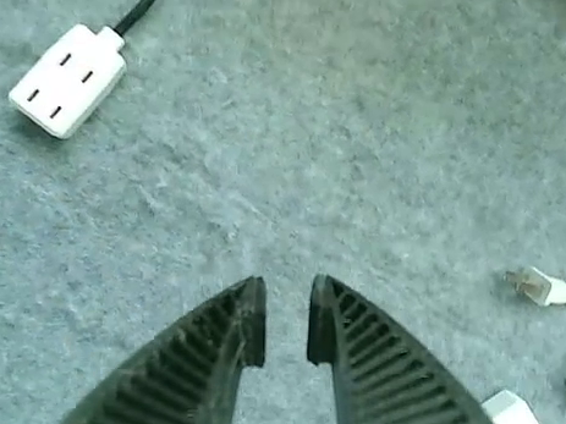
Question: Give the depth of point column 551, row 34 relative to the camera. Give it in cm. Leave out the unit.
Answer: 30.0

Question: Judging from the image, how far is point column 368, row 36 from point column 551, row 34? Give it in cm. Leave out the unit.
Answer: 10.5

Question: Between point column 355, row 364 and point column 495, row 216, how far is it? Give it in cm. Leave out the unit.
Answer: 22.6

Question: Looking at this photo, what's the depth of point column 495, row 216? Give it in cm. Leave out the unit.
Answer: 29.9

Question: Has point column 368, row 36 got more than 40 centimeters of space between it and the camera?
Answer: no

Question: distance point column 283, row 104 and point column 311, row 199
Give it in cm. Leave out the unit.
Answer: 5.2

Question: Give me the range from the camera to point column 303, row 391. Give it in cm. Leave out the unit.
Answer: 29.0

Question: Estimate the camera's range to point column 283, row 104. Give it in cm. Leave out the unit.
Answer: 28.5

